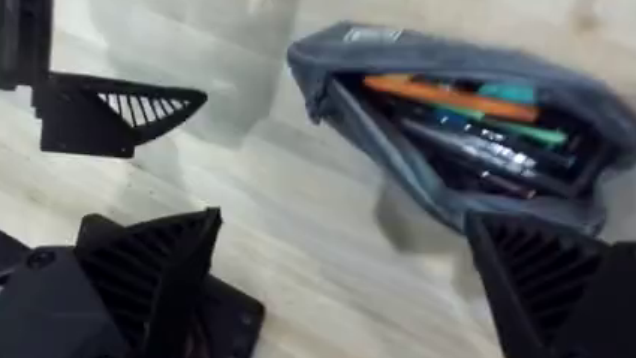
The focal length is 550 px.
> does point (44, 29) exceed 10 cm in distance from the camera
yep
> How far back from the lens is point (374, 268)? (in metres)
0.430 m
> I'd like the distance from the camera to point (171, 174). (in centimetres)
49.5 cm
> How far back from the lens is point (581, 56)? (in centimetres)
35.8 cm
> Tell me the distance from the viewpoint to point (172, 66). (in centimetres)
48.3 cm
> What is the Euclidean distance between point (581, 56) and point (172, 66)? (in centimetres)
32.7 cm
